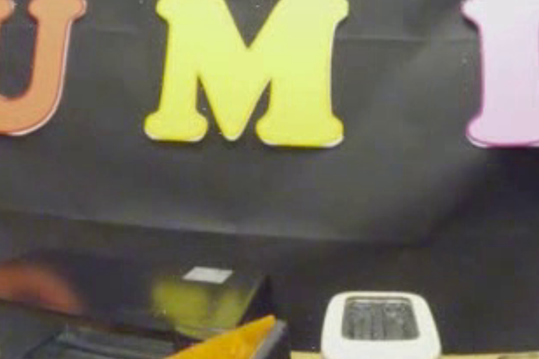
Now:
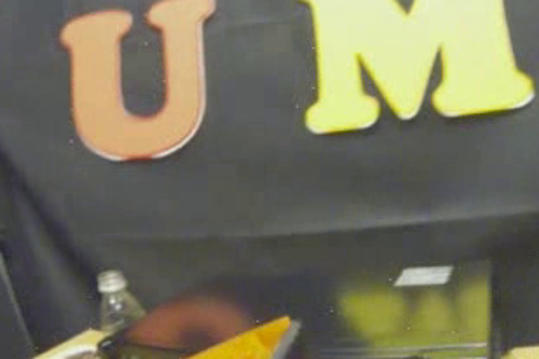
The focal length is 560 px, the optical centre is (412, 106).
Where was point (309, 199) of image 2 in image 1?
[133, 195]
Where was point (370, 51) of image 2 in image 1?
[210, 74]
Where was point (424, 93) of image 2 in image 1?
[249, 120]
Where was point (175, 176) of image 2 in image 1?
[25, 155]
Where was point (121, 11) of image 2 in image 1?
out of view
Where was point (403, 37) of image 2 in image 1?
[240, 67]
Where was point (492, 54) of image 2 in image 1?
[313, 96]
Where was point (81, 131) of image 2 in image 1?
out of view
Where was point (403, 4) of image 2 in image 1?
[246, 38]
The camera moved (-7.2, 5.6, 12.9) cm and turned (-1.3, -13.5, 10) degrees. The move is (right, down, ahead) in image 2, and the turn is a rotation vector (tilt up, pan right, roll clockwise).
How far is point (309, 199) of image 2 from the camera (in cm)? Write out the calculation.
Match in image 1: (133, 195)
Lens distortion: too large to triangulate
Estimated depth: about 85.3 cm
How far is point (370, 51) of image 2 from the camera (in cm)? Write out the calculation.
Match in image 1: (210, 74)
Lens distortion: too large to triangulate
Estimated depth: about 86.9 cm
